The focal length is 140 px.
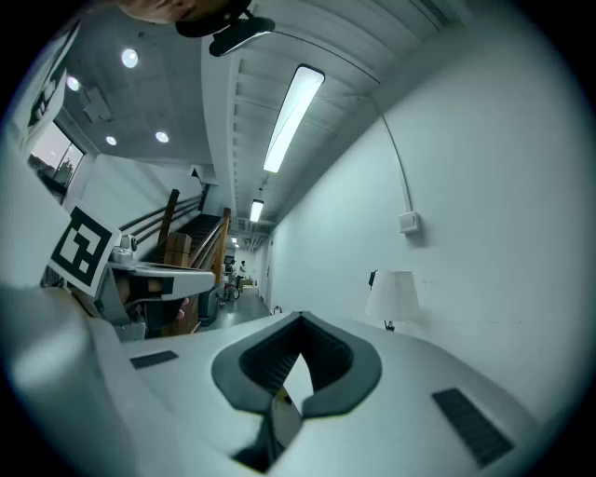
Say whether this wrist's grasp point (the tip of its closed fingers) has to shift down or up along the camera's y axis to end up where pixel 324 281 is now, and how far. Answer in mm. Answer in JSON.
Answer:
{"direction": "down", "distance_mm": 306}

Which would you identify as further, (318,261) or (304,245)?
(304,245)

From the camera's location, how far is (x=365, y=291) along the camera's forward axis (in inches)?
30.08

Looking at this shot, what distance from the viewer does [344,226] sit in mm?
1048

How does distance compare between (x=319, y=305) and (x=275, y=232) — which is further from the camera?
(x=275, y=232)

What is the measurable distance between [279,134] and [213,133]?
78.5 cm

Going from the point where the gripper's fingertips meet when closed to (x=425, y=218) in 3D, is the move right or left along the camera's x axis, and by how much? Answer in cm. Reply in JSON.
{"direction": "right", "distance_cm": 54.7}

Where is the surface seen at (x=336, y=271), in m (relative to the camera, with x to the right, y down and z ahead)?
(0.279, 0.240, 1.060)

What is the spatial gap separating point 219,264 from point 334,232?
273.8 cm

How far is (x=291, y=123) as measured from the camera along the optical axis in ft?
3.091

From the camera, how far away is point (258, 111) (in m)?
1.136

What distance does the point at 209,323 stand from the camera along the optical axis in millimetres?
2010

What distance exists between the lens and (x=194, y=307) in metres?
1.621

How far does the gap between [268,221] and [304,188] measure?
6.513 ft

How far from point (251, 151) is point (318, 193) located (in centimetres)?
111.5

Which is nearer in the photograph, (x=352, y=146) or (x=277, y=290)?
(x=352, y=146)

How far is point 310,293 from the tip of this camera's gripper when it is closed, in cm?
138.1

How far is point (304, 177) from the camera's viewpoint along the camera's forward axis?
210.0 centimetres

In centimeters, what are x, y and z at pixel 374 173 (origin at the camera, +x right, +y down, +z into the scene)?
(47.5, -42.8, 79.5)

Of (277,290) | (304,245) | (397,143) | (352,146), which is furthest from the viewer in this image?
(277,290)

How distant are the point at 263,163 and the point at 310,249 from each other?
1.475 metres

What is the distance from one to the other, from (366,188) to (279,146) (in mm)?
901

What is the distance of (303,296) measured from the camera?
1543 millimetres

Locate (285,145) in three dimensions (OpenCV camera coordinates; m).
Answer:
(-0.143, -0.895, 1.183)

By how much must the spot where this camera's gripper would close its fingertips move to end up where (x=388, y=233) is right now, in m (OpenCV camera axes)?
(0.470, -0.091, 0.565)

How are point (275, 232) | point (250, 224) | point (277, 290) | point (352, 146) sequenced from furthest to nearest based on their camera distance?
point (250, 224) > point (275, 232) > point (277, 290) > point (352, 146)

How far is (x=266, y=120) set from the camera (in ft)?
4.115
